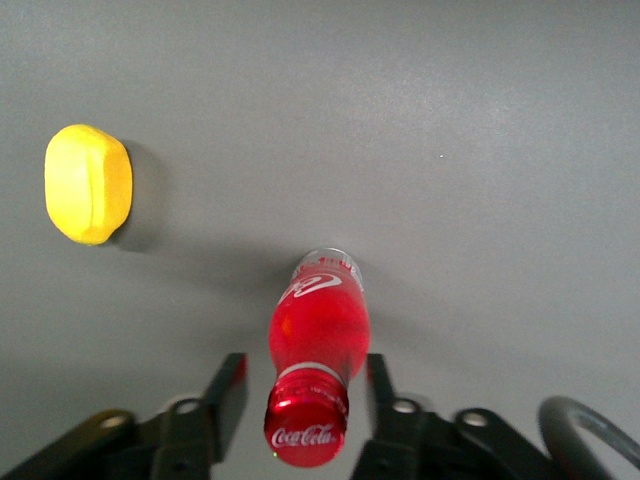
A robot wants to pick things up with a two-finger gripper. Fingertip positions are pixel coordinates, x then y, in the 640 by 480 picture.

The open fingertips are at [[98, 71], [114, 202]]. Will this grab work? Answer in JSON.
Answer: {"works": false, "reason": "finger_hits_object"}

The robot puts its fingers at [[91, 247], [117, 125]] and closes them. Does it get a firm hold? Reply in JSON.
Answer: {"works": true}

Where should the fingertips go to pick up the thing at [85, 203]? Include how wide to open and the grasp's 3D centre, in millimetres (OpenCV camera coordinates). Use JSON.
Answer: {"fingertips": [[78, 122], [119, 245]], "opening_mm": 90, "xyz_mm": [-160, -39, 272]}

